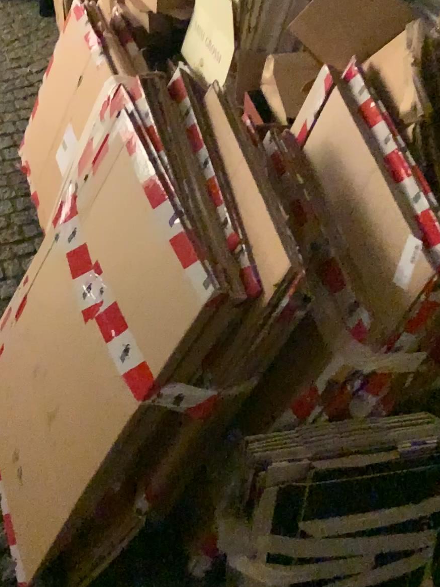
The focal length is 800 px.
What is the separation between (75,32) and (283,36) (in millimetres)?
684

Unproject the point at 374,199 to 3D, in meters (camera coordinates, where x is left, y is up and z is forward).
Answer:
(-0.26, 0.16, 1.37)

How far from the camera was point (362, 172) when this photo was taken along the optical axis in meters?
1.40

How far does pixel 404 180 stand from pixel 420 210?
0.24ft

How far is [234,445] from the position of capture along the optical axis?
1.51 metres

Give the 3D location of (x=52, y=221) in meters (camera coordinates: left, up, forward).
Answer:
(0.41, 0.18, 1.95)

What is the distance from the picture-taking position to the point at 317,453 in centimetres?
137

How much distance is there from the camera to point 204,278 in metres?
1.25

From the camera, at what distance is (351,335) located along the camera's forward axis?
1.32m

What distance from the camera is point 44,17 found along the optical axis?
338 cm

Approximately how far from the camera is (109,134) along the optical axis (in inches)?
62.2

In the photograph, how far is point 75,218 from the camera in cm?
163

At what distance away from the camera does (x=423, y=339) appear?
137cm

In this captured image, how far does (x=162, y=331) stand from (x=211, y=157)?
1.09ft

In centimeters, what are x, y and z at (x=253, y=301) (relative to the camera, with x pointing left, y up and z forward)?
(-5, -1, 126)

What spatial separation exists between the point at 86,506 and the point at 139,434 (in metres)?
0.24
